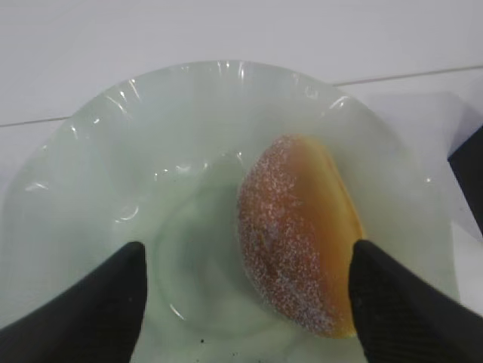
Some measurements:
Along the gripper's pointing direction, would the bread located at (298,231) lie beyond a 3 cm advance? Answer yes or no.
yes
In this wrist-cam shot, is the bread located at (298,231) on the left or the right side of the fingers?
That's right.
How far off is the plate located at (91,197) from the hand's fingertips in cm?
Distance is 12.5 cm.
